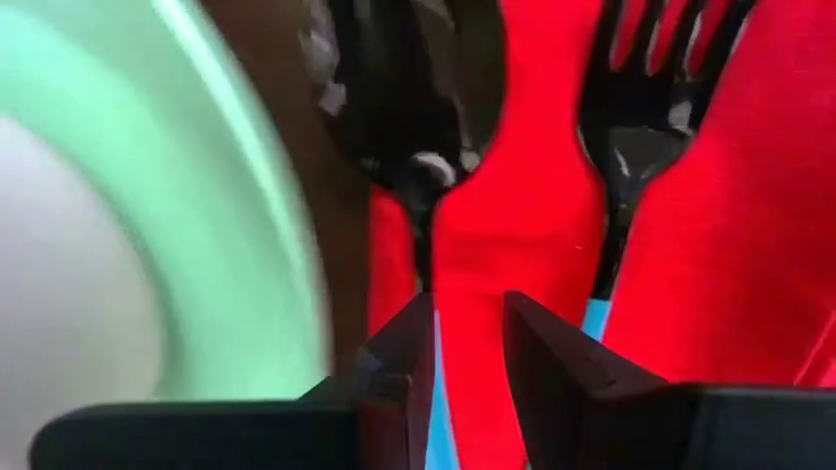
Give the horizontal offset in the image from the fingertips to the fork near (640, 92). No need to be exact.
About 4 cm right.
